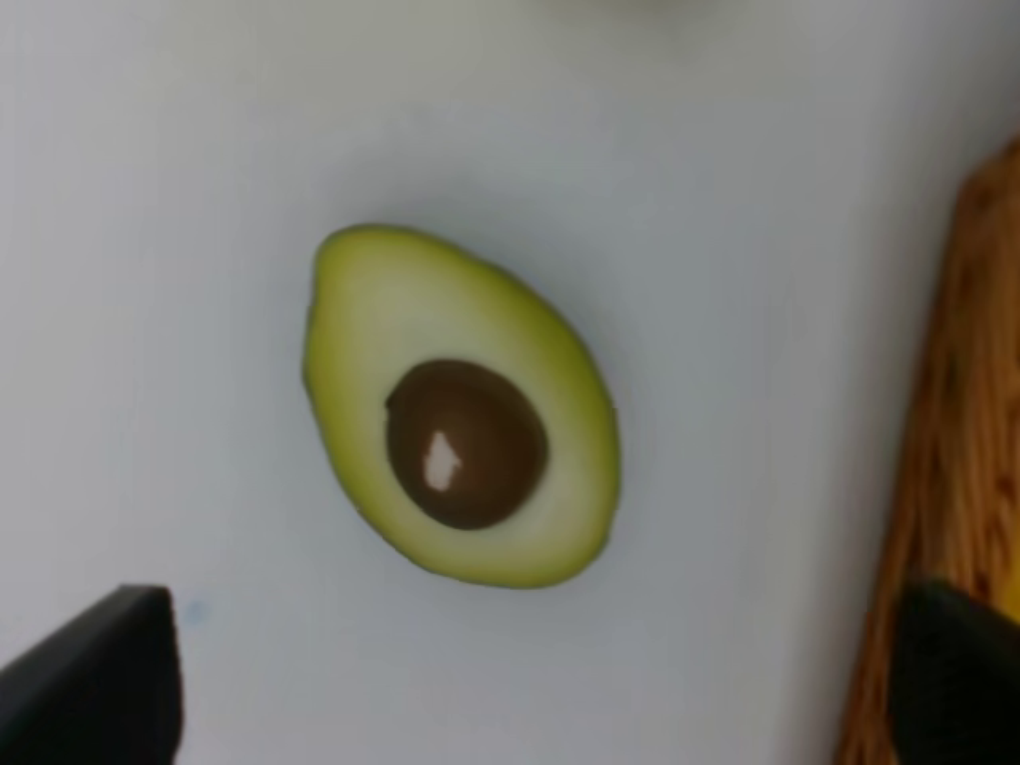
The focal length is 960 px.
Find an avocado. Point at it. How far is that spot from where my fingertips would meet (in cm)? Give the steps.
Where the fingertips would meet: pixel (548, 635), depth: about 12.0 cm
Avocado: pixel (462, 405), depth: about 20.0 cm
Ahead = object depth - fingertip depth = 20.0 - 12.0 = 8.0 cm
Right of the fingertips: about -1.5 cm
Down from the fingertips: about -2.7 cm
Total distance = sqrt(ahead^2 + right^2 + down^2) = sqrt(8.0^2 + (-1.5)^2 + (-2.7)^2) = 8.6 cm
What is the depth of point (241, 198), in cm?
22.6
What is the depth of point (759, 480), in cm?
29.8
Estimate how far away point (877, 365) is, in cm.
28.0
